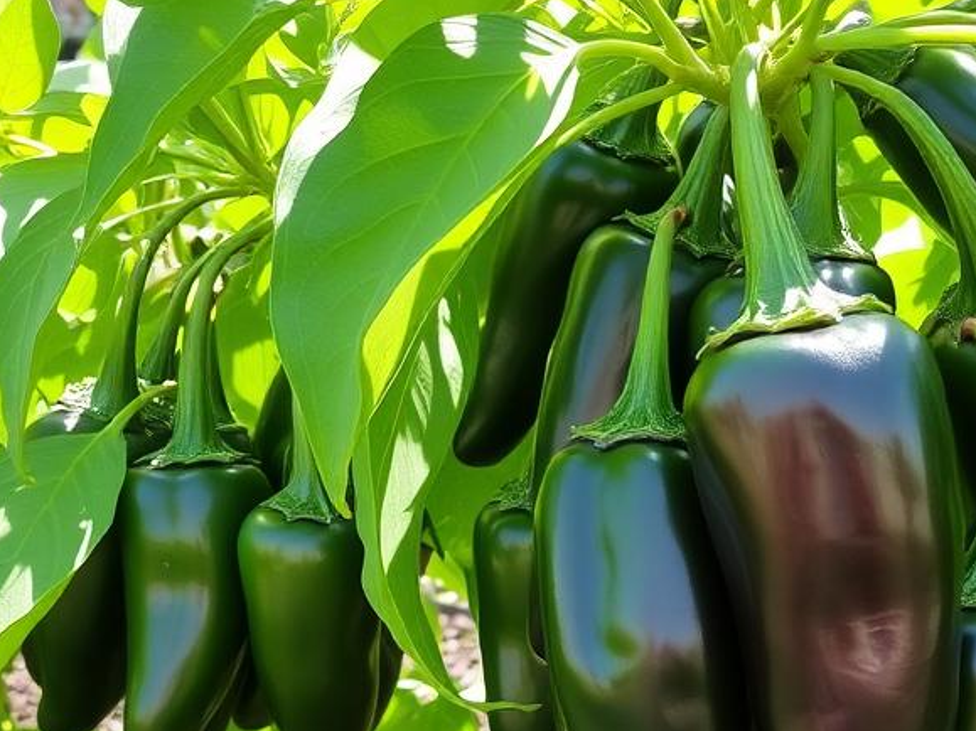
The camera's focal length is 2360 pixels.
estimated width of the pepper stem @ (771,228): 0.9 cm
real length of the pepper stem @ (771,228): 4.9 cm
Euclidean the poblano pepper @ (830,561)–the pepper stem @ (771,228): 5.9 cm
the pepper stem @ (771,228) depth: 41.0 cm
